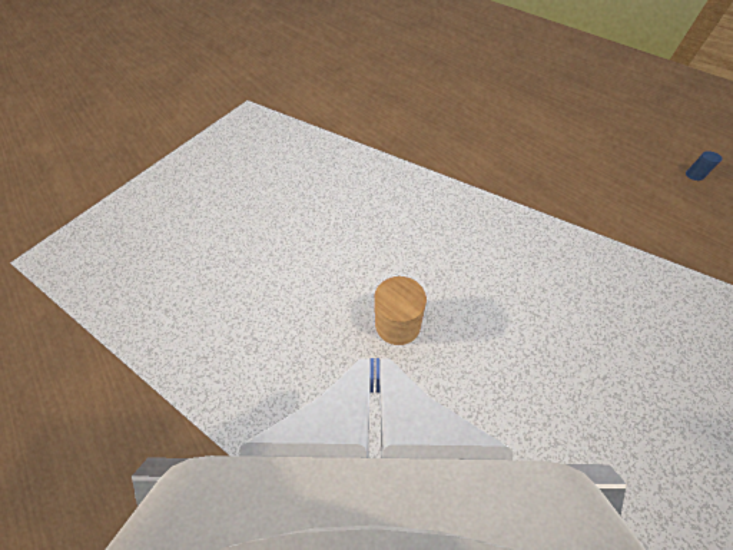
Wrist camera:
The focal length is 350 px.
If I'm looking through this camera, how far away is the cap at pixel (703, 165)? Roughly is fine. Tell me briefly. 32 centimetres from the camera.
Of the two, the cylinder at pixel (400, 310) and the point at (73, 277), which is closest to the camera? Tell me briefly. That's the cylinder at pixel (400, 310).
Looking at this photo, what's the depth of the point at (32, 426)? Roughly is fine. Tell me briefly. 23 centimetres from the camera.
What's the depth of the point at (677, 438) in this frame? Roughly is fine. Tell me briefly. It's about 21 centimetres away.
